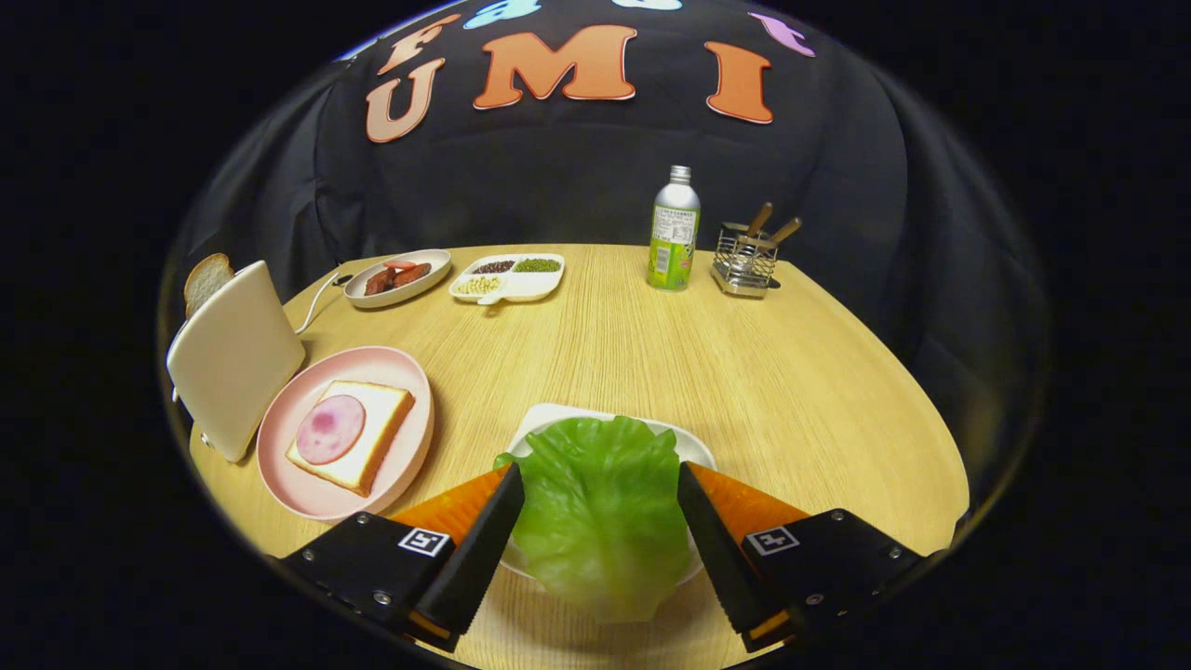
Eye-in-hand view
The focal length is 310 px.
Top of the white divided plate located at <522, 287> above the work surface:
19mm
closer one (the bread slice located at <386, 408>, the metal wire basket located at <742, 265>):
the bread slice
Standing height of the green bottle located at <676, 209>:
198mm
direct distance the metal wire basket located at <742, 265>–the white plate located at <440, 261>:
526mm
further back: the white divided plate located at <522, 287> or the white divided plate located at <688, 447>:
the white divided plate located at <522, 287>
